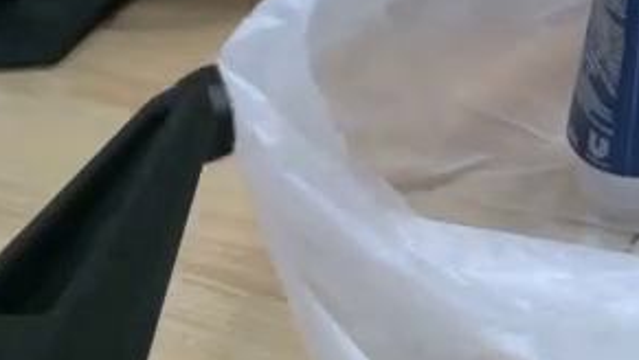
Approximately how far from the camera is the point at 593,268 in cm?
23.3

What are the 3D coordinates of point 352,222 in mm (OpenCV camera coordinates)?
(11, 13, 217)

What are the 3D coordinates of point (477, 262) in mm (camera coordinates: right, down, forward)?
(50, 26, 226)

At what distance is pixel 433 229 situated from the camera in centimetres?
24.3

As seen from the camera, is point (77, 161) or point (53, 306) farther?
point (77, 161)

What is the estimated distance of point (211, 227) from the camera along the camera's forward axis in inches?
14.11

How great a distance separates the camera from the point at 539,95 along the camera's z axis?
1.143 feet

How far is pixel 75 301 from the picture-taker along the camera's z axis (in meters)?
0.085

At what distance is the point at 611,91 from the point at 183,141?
19.9 centimetres

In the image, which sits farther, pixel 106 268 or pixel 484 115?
pixel 484 115

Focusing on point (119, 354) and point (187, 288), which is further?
point (187, 288)

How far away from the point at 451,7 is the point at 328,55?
9.4cm

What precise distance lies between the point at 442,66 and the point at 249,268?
0.420 feet

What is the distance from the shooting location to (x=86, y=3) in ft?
1.959

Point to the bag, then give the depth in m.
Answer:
[402,328], 0.208 m

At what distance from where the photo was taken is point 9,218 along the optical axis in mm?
396

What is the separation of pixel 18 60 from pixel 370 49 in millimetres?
331

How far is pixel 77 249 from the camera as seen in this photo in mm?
97
